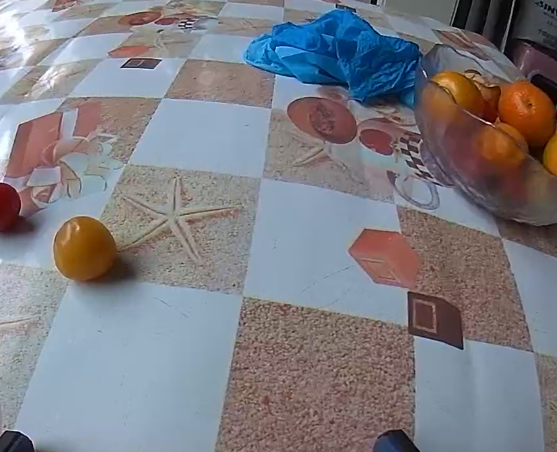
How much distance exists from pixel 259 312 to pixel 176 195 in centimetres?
6.7

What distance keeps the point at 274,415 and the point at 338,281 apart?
0.058 m

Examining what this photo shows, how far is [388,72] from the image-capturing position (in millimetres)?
256

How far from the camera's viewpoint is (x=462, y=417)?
0.119 m

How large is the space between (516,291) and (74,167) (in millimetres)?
218

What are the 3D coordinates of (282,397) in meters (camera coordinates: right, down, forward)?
(0.002, 0.051, 0.114)

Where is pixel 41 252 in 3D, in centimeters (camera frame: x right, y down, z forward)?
(-9.3, 0.7, 13.9)

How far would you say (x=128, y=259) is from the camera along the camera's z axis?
5.59 inches

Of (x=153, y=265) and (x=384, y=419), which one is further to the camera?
(x=153, y=265)

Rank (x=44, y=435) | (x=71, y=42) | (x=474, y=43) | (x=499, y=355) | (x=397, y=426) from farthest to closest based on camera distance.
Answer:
1. (x=474, y=43)
2. (x=71, y=42)
3. (x=499, y=355)
4. (x=397, y=426)
5. (x=44, y=435)

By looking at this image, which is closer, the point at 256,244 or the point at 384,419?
the point at 384,419

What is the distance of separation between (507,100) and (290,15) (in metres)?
0.262

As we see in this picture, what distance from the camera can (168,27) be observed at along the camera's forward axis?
329mm

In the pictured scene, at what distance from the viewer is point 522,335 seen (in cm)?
14.8

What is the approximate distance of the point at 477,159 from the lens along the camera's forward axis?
0.586ft

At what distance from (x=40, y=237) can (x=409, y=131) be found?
0.216 metres

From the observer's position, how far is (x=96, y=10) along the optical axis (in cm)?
37.8

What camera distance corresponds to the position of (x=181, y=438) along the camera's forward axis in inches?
3.92

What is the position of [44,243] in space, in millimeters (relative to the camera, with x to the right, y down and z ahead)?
(-93, 3, 142)

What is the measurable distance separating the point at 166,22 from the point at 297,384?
351mm

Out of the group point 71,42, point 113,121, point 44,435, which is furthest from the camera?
point 71,42

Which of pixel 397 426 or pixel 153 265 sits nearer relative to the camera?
pixel 397 426

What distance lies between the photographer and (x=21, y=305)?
4.76 inches
